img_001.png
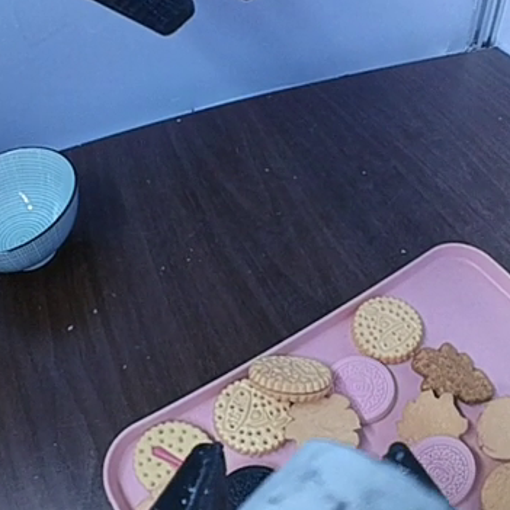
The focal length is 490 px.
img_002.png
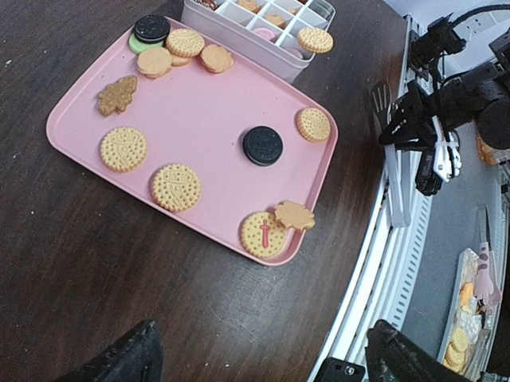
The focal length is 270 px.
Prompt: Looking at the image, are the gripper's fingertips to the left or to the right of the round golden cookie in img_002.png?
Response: right

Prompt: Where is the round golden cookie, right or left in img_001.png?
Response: right

